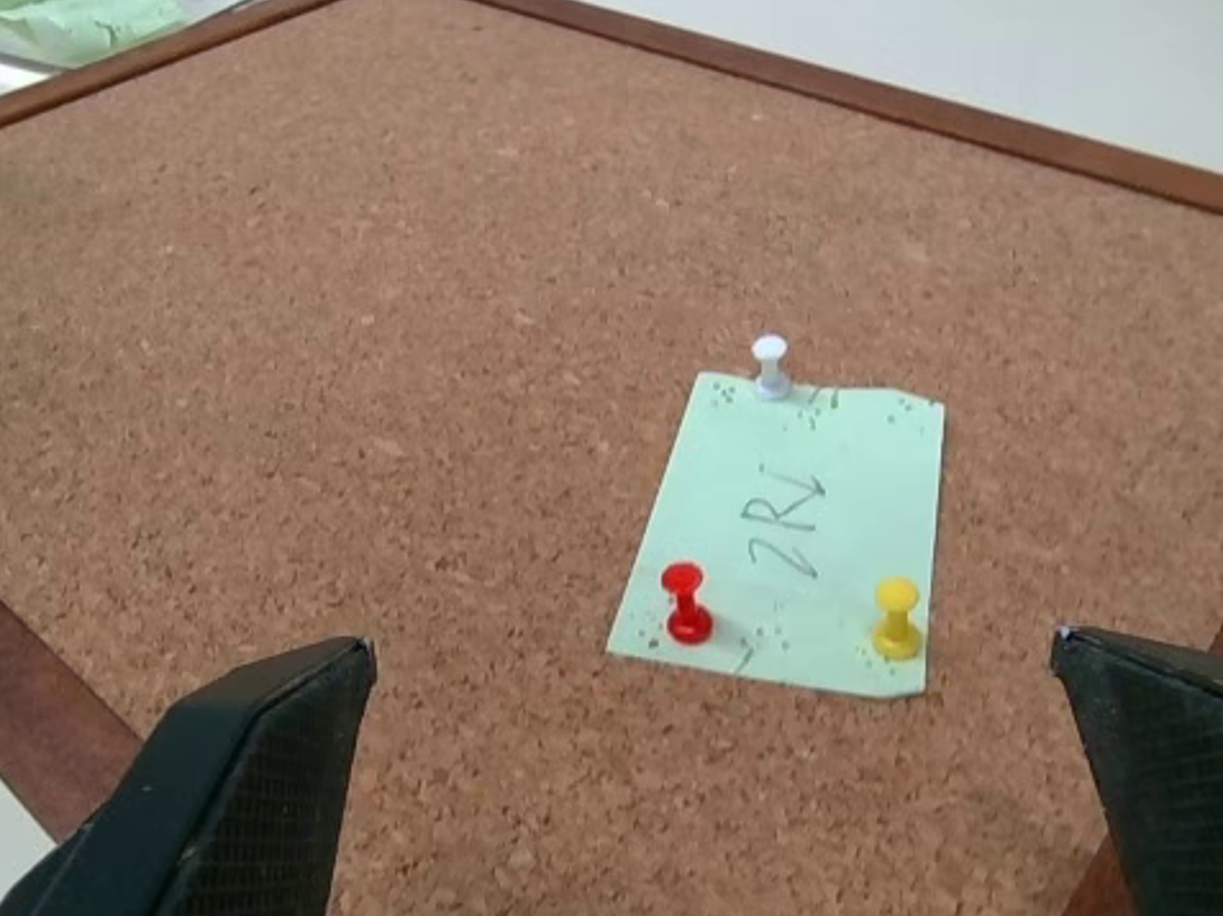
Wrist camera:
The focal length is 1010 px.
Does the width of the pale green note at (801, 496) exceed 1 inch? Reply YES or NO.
YES.
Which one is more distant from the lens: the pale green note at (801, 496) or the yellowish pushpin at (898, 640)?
The pale green note.
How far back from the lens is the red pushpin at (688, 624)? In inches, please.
6.5 inches.
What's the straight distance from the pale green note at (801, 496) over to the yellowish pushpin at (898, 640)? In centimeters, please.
3.8 centimeters.
